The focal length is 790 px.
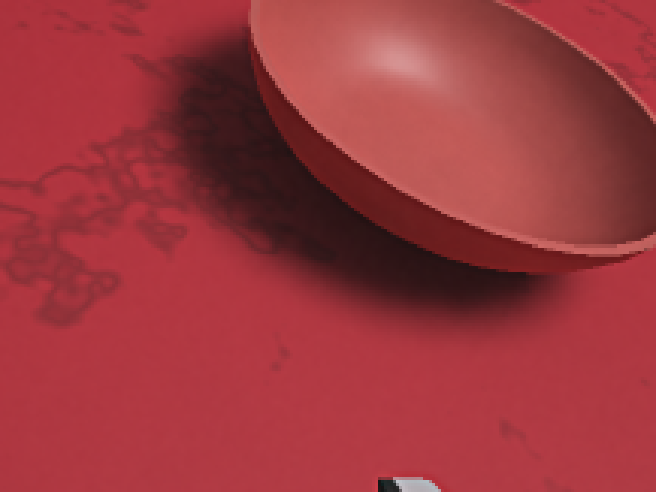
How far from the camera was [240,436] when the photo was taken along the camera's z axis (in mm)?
183

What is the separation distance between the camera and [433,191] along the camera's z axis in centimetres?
27.4

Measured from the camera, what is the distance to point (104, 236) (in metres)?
0.21

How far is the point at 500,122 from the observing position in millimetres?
316

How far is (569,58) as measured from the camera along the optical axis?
0.31 m
